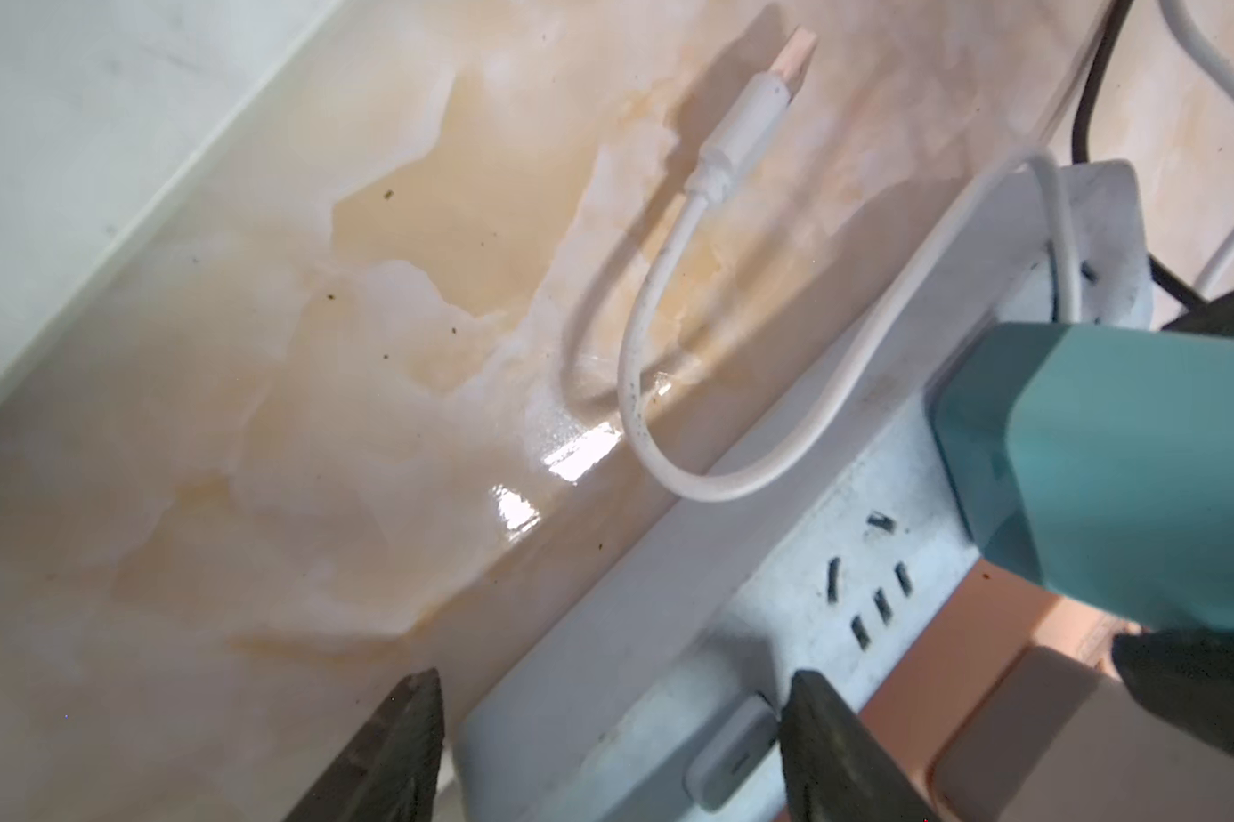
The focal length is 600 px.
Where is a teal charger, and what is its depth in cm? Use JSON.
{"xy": [1167, 471], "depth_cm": 8.0}
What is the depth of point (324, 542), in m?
0.087
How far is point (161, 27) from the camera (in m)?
0.059
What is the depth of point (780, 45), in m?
0.110
